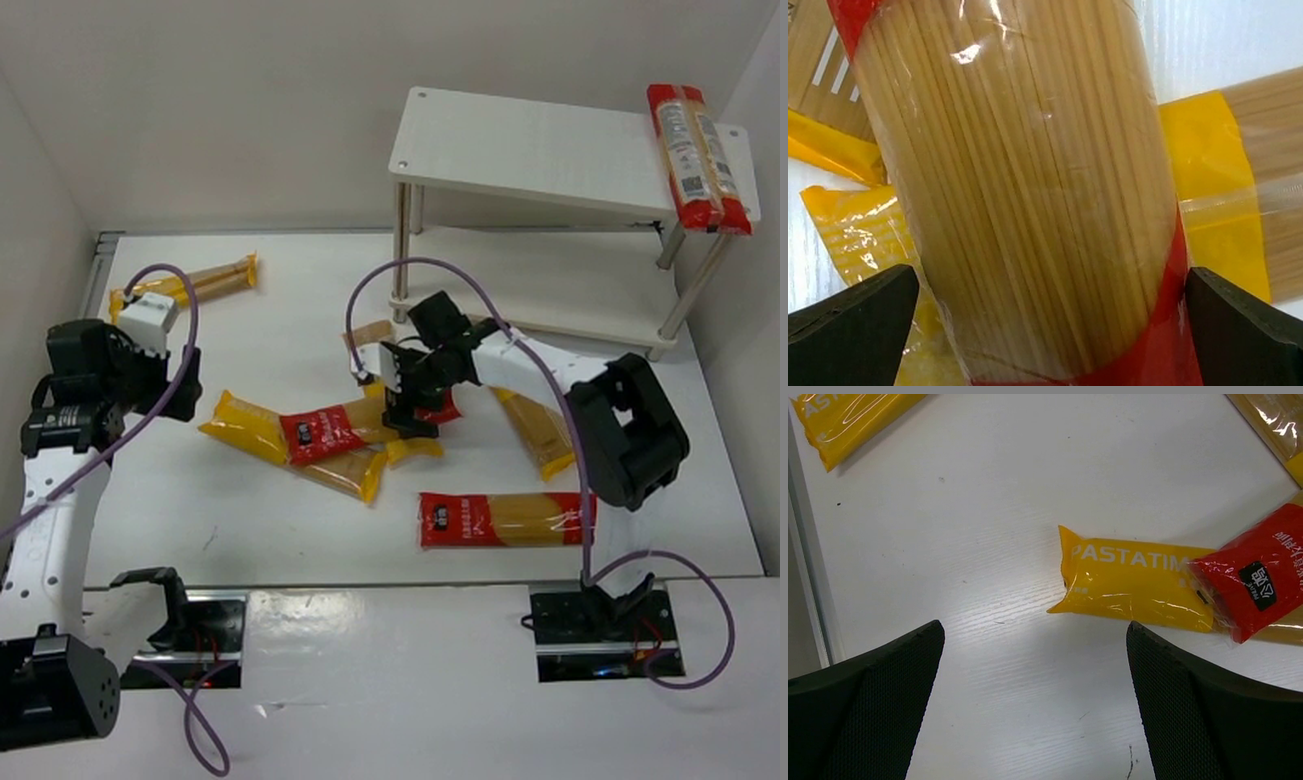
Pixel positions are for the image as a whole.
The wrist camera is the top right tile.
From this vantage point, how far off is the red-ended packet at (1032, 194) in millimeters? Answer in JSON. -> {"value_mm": 119}
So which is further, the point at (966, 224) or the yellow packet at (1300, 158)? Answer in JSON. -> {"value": "yellow packet at (1300, 158)"}
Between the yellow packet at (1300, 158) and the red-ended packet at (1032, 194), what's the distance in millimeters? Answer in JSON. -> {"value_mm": 96}
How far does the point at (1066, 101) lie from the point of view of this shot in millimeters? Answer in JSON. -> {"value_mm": 115}
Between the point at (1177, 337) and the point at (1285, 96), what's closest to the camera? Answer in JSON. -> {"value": "point at (1177, 337)"}
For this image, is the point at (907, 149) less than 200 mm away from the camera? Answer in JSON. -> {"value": true}
